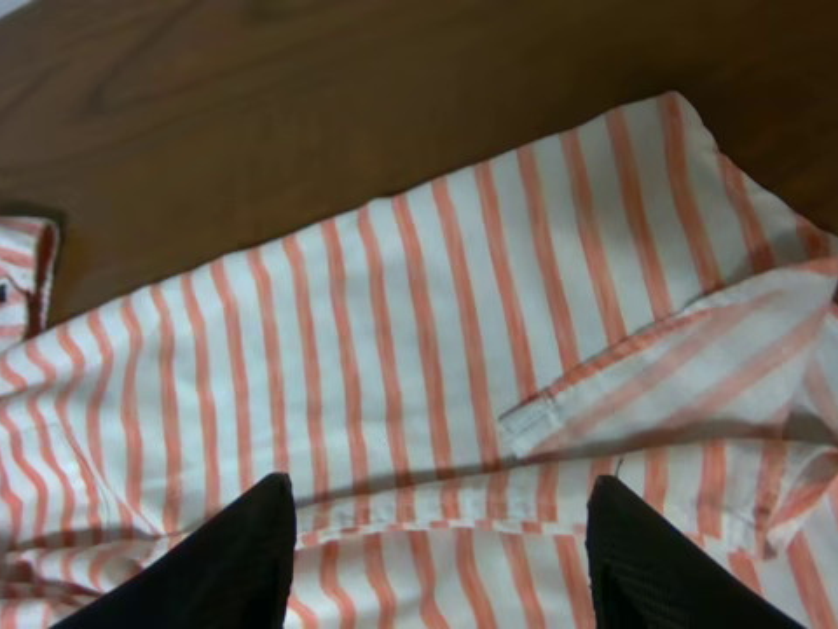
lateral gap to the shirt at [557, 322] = Right 5.2 cm.
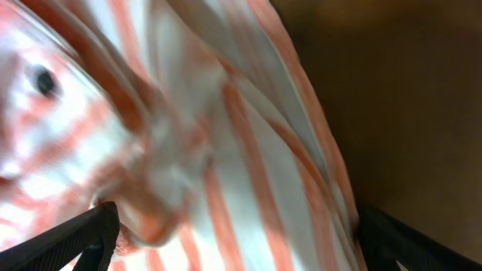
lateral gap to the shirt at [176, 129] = Left 2.5 cm.
